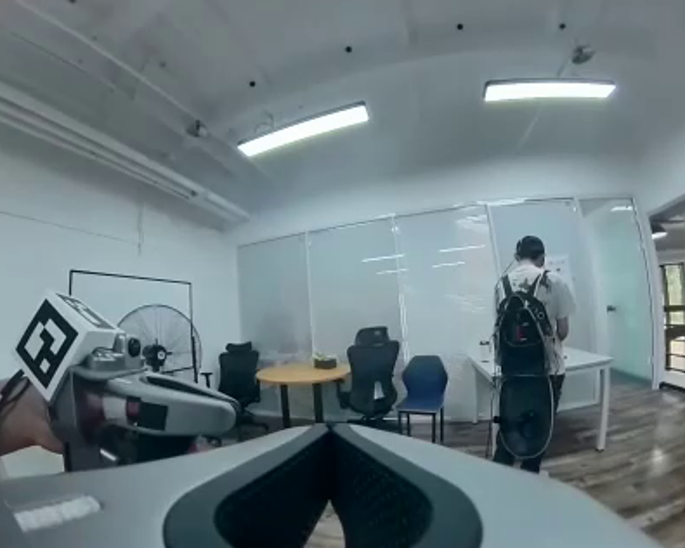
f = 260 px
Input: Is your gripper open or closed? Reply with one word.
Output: Closed
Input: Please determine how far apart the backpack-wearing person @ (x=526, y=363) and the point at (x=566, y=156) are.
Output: About 2.79 metres
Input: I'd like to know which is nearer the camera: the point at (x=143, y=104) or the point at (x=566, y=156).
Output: The point at (x=143, y=104)
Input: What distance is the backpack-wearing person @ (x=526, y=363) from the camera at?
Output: About 1.21 metres
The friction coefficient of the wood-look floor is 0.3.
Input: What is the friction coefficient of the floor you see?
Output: The floor's friction coefficient is 0.3.
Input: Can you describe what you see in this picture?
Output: A room with frosted glass panels, a few chairs, a round wooden table and a large fan, where a person stands at a white table with their back to the camera, and gripper parts show in the foreground.
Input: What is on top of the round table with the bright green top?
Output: The round table's top is light wood, not green; a small dark object is on it.
